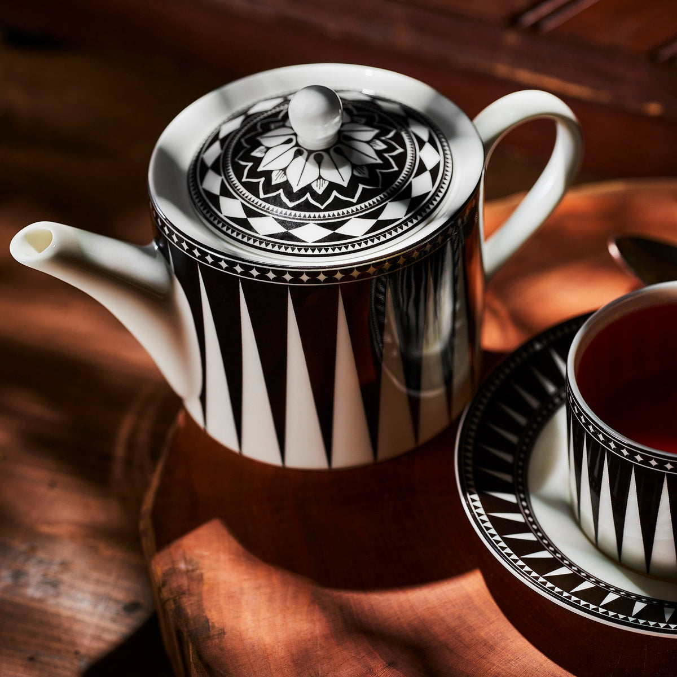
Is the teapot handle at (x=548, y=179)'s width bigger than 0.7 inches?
Yep

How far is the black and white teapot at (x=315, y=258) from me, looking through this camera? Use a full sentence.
From the viewpoint of this photo, the black and white teapot at (x=315, y=258) is 17.0 inches away.

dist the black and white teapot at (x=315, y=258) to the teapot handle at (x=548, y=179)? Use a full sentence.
Taking depth into account, the black and white teapot at (x=315, y=258) and the teapot handle at (x=548, y=179) are 4.9 inches apart.

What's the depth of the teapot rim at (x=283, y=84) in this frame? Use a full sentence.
From the viewpoint of this photo, the teapot rim at (x=283, y=84) is 19.9 inches away.

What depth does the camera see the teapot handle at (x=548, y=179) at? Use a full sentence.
Looking through the camera, the teapot handle at (x=548, y=179) is about 20.0 inches away.

